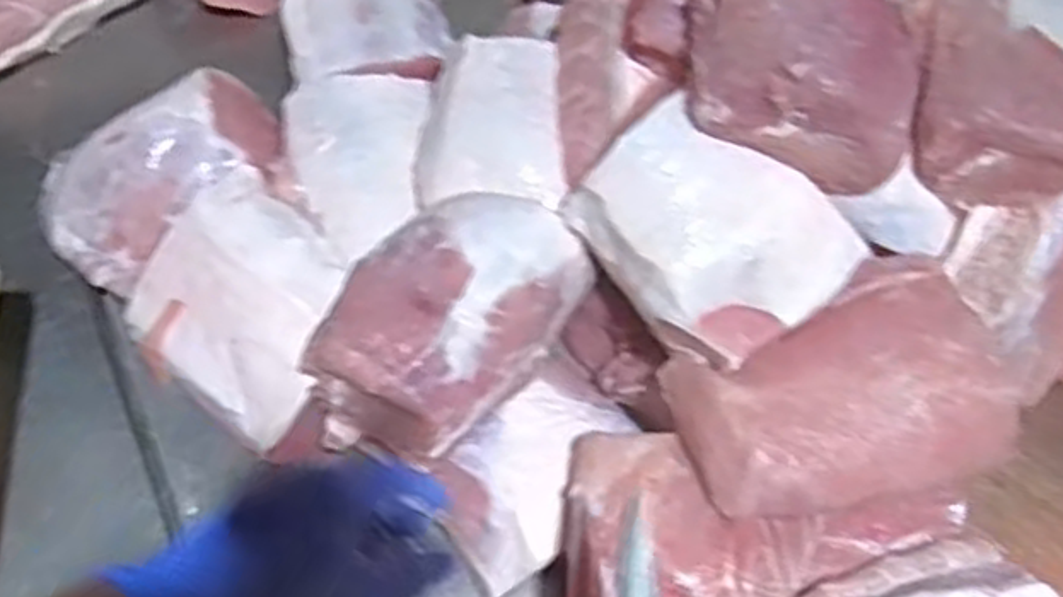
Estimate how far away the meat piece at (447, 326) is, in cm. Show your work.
Edge pixels: (330, 445), (578, 237)
Real span ≈ 19.2 cm
Span in the image = √((578 − 330)² + (445 − 237)²) = 324 px
Focal length ≈ 1100 px
Depth = focal length × real span ÷ span in the image = 1100 × 19.2 ÷ 324 = 65.2 cm
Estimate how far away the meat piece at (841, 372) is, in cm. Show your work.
Edge pixels: (698, 475), (989, 330)
Real span ≈ 17.8 cm
Span in the image = √((989 − 698)² + (475 − 330)²) = 325 px
Depth = focal length × real span ÷ span in the image = 1100 × 17.8 ÷ 325 = 60.2 cm
